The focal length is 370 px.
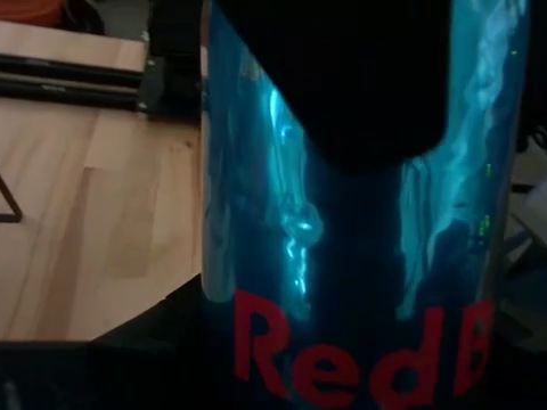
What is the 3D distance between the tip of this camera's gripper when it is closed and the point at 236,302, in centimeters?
5.2

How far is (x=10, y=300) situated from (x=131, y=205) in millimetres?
153

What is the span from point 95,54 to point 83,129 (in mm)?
177

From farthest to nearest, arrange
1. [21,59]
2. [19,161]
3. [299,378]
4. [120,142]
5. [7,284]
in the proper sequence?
[21,59], [120,142], [19,161], [7,284], [299,378]

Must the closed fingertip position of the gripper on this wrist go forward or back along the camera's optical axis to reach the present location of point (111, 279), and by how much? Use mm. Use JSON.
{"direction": "forward", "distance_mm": 282}

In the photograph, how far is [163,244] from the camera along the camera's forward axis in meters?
0.43

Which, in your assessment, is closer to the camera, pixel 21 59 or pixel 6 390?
pixel 6 390

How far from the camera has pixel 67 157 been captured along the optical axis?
47.8cm

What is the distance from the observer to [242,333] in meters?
0.06

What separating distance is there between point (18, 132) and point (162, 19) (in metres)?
0.24

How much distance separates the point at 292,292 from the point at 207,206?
21 millimetres

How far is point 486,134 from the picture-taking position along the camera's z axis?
53 millimetres

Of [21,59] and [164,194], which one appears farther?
[21,59]

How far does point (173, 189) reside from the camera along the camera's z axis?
1.575ft

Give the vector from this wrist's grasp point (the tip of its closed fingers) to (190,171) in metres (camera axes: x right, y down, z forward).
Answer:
(-0.126, -0.065, 0.396)

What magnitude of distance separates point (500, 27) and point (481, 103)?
0.01 m

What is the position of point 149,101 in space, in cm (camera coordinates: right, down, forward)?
(-17.9, -15.0, 54.2)

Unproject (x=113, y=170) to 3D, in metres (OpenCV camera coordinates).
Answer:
(-0.205, -0.044, 0.480)

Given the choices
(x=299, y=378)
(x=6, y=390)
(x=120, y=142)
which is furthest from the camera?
(x=120, y=142)

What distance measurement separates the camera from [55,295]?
37.1cm

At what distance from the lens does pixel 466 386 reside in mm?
60

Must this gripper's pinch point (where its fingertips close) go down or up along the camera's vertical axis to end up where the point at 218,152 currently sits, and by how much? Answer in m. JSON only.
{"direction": "up", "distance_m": 0.028}

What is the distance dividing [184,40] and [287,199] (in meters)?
0.46

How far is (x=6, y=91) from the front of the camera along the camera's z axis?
20.38 inches

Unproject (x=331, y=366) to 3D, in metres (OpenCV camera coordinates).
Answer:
(0.009, 0.025, 0.056)

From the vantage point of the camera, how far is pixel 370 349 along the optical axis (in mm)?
54

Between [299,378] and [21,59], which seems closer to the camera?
[299,378]
